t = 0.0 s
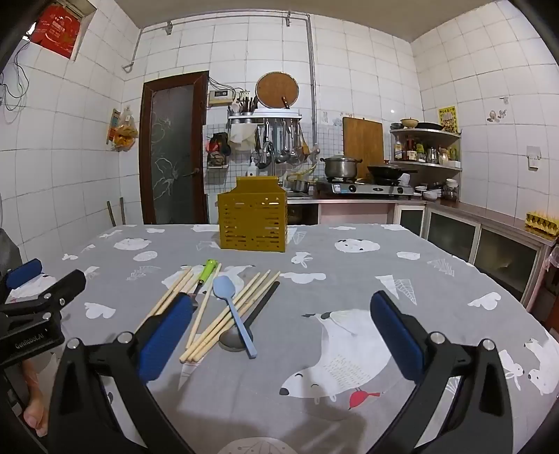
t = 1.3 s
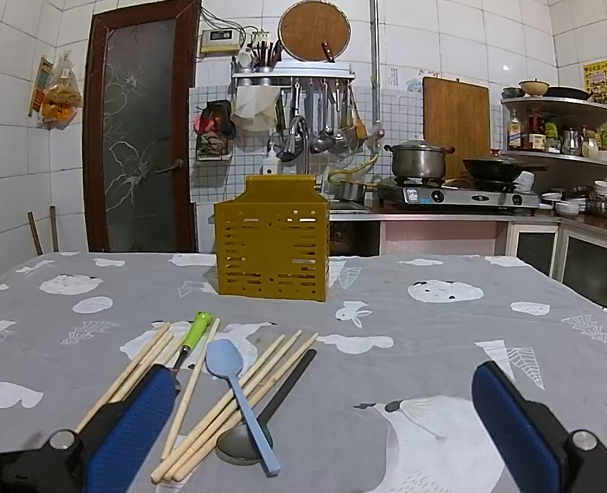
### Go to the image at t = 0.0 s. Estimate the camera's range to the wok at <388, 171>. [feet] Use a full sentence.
The wok at <388, 171> appears at a camera distance of 4.8 feet.

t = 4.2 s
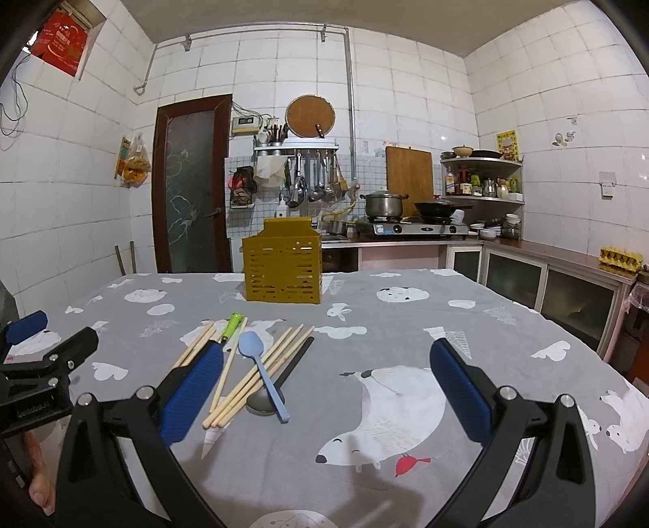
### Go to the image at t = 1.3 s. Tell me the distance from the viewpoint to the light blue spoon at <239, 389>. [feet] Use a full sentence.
In camera coordinates, the light blue spoon at <239, 389> has a depth of 0.9 feet.

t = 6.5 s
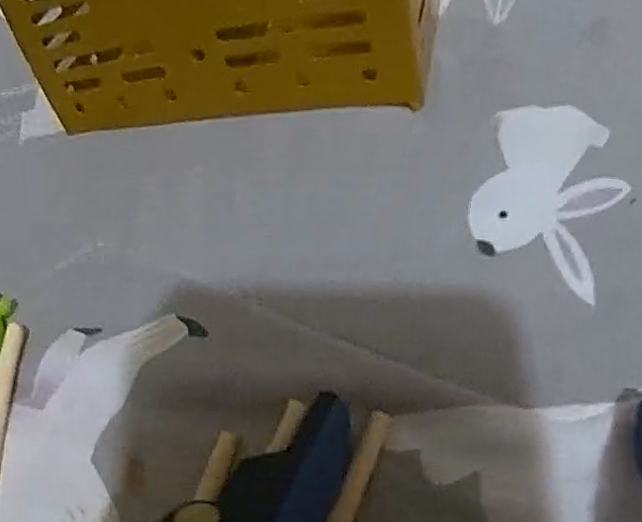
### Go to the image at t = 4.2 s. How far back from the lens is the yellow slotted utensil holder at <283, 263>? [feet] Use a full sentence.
The yellow slotted utensil holder at <283, 263> has a depth from the camera of 1.5 feet.

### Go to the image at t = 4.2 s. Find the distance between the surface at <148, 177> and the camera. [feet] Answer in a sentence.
The distance from the camera to the surface at <148, 177> comes out to 4.9 feet.

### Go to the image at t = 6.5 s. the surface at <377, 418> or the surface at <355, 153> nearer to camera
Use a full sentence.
Of the two, the surface at <377, 418> and the surface at <355, 153>, the one nearest the camera is the surface at <377, 418>.

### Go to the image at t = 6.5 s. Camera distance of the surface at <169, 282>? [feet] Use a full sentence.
Looking through the camera, the surface at <169, 282> is about 0.6 feet away.

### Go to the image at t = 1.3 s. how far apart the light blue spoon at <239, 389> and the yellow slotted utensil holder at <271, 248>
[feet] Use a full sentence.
The estimated distance from the yellow slotted utensil holder at <271, 248> to the light blue spoon at <239, 389> is 0.8 feet.

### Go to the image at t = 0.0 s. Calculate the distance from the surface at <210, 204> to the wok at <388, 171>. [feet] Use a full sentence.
Measured point to point, the surface at <210, 204> and the wok at <388, 171> are 4.8 feet apart.

